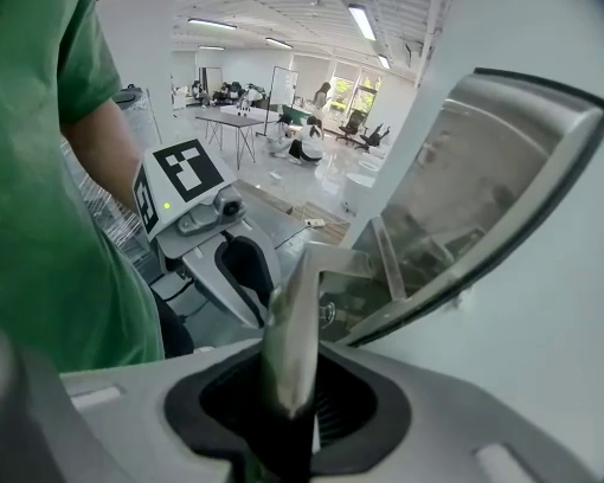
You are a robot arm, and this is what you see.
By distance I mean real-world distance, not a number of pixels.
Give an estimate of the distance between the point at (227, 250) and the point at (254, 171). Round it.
Approximately 287 cm
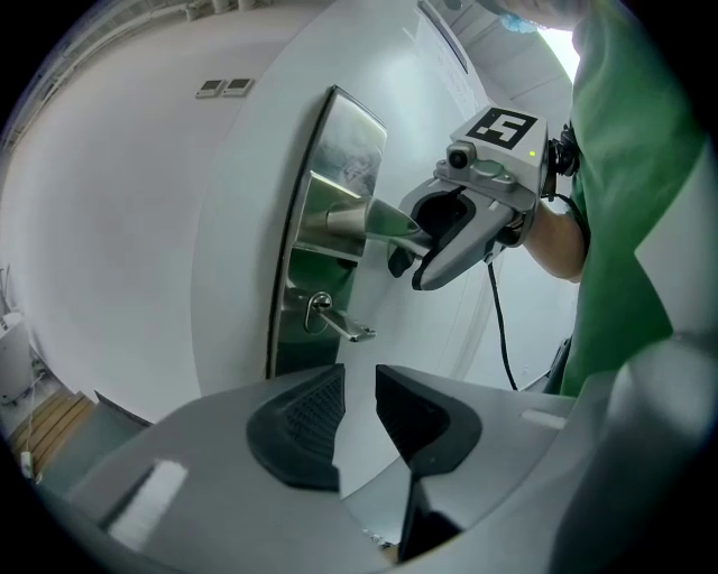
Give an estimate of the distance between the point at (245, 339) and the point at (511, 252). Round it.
Approximately 106 cm
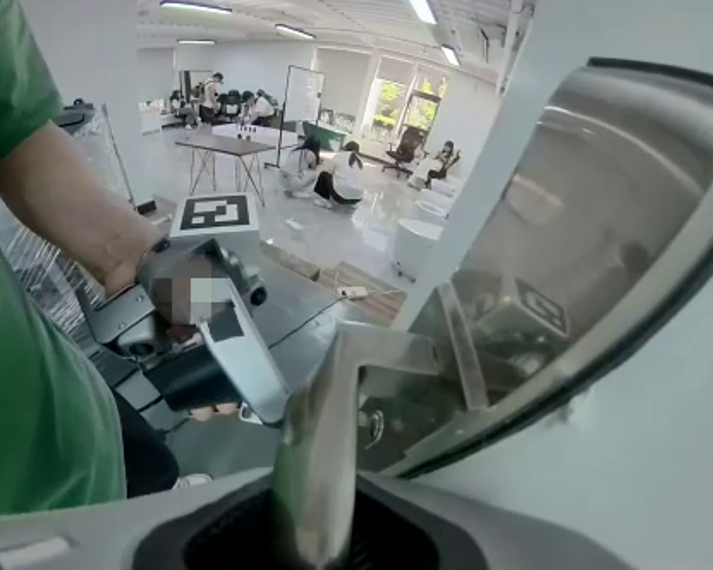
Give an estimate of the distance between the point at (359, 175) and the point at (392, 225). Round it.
Approximately 78 cm
